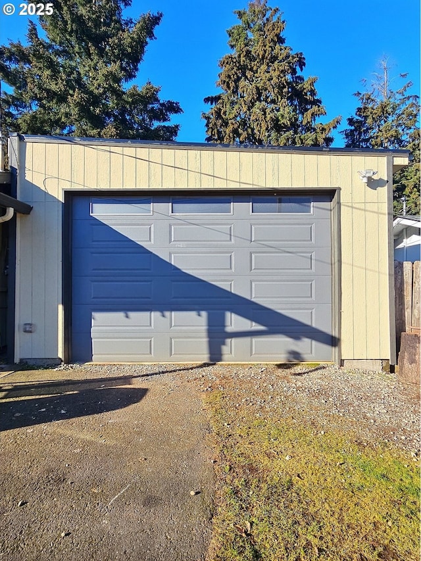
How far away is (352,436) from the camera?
245cm

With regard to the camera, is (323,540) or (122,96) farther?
(122,96)

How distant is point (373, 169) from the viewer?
4516mm

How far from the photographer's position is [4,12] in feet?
15.0

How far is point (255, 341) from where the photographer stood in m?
4.56

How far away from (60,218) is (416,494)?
203 inches

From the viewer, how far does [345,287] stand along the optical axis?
14.6 feet

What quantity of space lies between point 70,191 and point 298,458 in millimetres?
4696

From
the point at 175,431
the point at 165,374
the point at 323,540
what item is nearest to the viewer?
the point at 323,540

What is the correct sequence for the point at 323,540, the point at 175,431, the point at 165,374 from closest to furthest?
the point at 323,540 < the point at 175,431 < the point at 165,374

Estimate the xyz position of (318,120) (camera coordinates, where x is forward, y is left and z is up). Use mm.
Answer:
(12961, -4955, 7394)

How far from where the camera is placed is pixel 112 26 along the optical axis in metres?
13.6

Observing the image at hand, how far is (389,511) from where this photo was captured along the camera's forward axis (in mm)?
1625

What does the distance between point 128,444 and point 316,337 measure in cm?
329

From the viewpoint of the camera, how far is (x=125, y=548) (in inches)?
55.2

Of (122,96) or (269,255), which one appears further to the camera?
(122,96)

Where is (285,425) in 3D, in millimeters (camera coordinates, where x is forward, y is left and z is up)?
(2611, -693, -1349)

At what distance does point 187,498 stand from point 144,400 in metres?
1.56

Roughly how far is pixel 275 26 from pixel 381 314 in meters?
15.9

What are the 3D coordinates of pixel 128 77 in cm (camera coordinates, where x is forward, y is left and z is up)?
(1361, 396, 983)

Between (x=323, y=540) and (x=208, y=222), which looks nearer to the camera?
(x=323, y=540)

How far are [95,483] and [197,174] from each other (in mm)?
4102

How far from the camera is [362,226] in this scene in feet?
14.8
